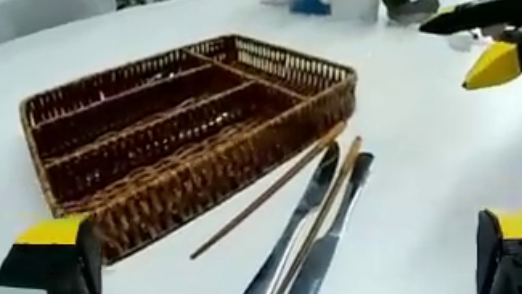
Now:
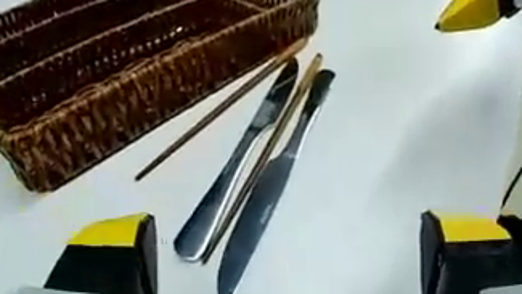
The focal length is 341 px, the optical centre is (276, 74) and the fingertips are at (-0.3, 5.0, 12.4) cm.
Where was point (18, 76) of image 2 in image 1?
[74, 156]
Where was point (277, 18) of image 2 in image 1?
[317, 105]
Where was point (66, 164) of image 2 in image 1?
[123, 242]
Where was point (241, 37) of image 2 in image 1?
[285, 125]
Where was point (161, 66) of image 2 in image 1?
[214, 156]
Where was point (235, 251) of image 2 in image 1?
out of view
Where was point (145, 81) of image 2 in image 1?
[199, 169]
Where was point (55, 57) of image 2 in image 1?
[108, 141]
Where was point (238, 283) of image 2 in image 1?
out of view
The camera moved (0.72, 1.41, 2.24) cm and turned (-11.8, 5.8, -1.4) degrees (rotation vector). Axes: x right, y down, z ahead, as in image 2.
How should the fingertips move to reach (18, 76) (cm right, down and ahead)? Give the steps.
Same point in image 1: (74, 156)
Lens distortion: too large to triangulate
Depth by eye ~ 21.1 cm
Right of the camera ~ -20.3 cm
Down from the camera ~ 0.2 cm
From the fingertips = (right, down, depth) - fingertips = (-20.3, 0.2, 21.1) - (-0.3, 5.0, 12.4) = (-20.0, -4.8, 8.7) cm
Between the fingers? no
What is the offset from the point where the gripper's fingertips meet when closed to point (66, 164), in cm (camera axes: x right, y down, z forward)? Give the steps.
Same point in image 1: (123, 242)
Lens distortion: too large to triangulate
Depth by eye ~ 19.0 cm
Right of the camera ~ -14.0 cm
Down from the camera ~ 6.0 cm
From the fingertips = (right, down, depth) - fingertips = (-14.0, 6.0, 19.0) - (-0.3, 5.0, 12.4) = (-13.7, 1.0, 6.6) cm
Between the fingers? no
